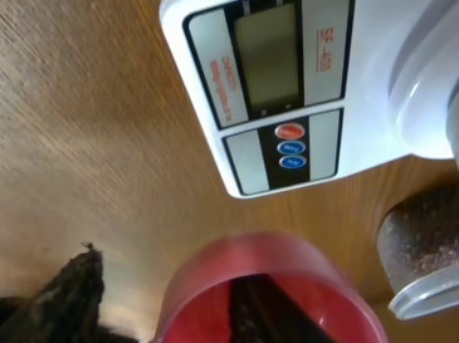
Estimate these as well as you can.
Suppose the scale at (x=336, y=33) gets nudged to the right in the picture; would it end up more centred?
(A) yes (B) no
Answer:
(B) no
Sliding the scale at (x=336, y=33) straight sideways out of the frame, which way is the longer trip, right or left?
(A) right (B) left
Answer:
(B) left
